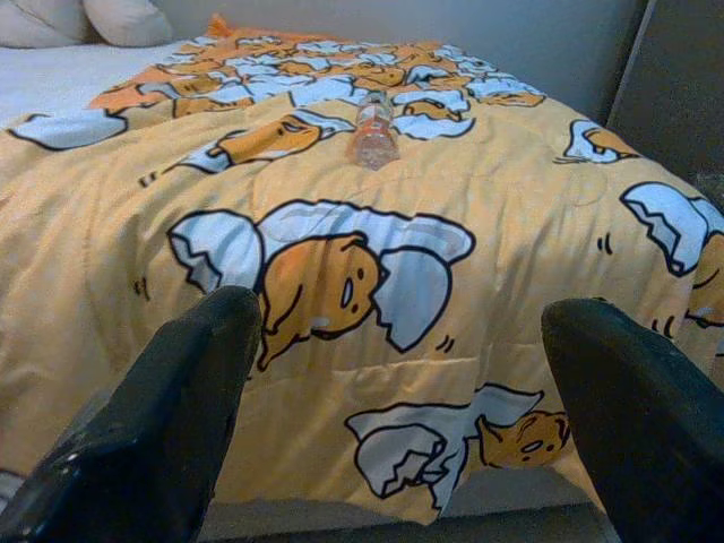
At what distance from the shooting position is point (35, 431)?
44.2 centimetres

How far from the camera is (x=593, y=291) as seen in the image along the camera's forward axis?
50.3 cm

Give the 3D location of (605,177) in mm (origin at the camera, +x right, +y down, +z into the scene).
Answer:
(293, -115, 555)

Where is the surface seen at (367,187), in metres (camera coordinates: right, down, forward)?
(0.002, -0.094, 0.512)

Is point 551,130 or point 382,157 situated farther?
point 551,130

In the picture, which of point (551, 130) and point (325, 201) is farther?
point (551, 130)

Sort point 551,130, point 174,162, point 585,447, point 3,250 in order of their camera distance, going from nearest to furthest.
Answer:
point 585,447, point 3,250, point 174,162, point 551,130

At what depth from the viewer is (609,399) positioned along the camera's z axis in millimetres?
78

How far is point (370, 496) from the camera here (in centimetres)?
56.4

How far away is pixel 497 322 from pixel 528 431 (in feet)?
0.61

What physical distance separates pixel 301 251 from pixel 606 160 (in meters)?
0.42

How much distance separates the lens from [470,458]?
1.936 feet

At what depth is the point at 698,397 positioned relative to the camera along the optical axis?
63 millimetres

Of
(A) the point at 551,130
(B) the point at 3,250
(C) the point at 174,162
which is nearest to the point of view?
(B) the point at 3,250

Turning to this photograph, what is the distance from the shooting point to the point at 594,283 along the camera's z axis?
1.642ft

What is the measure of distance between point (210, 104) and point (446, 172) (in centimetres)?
43.0

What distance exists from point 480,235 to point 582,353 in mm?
404

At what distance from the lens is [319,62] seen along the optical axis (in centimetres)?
109.5

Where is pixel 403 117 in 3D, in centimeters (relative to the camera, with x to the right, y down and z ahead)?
(5.9, -23.5, 69.9)

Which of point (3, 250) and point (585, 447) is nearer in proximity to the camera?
point (585, 447)

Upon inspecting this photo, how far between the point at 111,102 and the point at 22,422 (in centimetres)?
52.8

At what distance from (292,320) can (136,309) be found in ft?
0.50

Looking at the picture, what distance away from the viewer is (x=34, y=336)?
16.38 inches
